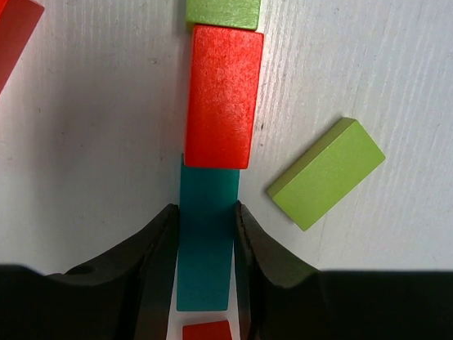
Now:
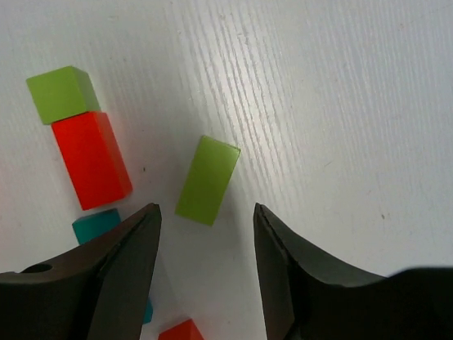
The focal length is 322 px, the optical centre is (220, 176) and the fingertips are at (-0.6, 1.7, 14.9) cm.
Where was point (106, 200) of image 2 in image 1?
[222, 163]
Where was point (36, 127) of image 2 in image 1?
[145, 4]
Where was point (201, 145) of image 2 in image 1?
[346, 129]
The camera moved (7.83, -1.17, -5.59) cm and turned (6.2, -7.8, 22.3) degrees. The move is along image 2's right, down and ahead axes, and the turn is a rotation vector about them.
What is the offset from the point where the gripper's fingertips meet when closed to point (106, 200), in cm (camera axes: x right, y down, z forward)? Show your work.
In image 1: (222, 163)
Lens distortion: small
Corrected for the turn = (222, 163) rotated by (-6.2, 7.8, -22.3) degrees = (267, 189)
Shift in x = 267 - 106 = 161 px
Pixels from centre = 267 - 220 = 47 px
Depth = (focal length × move right - pixels from centre × move ahead) / shift = (322 × 7.83 - 47 × (-5.59)) / 161 = (2521.26 - (-262.73)) / 161 = 2783.99 / 161 = 17.3 cm
Right of the camera = (x - centre x) × depth / focal length = (106 - 220) × 17.3 / 322 = -6.1 cm
Down from the camera = (y - centre y) × depth / focal length = (200 - 176) × 17.3 / 322 = 1.3 cm
From the fingertips = (right, down, depth) - fingertips = (-6.1, 1.3, 17.3) - (-0.6, 1.7, 14.9) = (-5.5, -0.4, 2.4) cm
If I closed now, would that point be between the fingertips? no
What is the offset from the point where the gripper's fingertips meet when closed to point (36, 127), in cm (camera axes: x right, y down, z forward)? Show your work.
In image 1: (145, 4)
Lens distortion: small
Corrected for the turn = (145, 4) rotated by (-6.2, 7.8, -22.3) degrees = (143, 80)
Shift in x = 143 - 36 = 107 px
Pixels from centre = 143 - 220 = -77 px
Depth = (focal length × move right - pixels from centre × move ahead) / shift = (322 × 7.83 - (-77) × (-5.59)) / 107 = (2521.26 - 430.43) / 107 = 2090.83 / 107 = 19.5 cm
Right of the camera ≈ -11.3 cm
Down from the camera ≈ -3.0 cm
From the fingertips = (right, down, depth) - fingertips = (-11.3, -3.0, 19.5) - (-0.6, 1.7, 14.9) = (-10.7, -4.7, 4.6) cm
If I closed now, would that point be between the fingertips? no
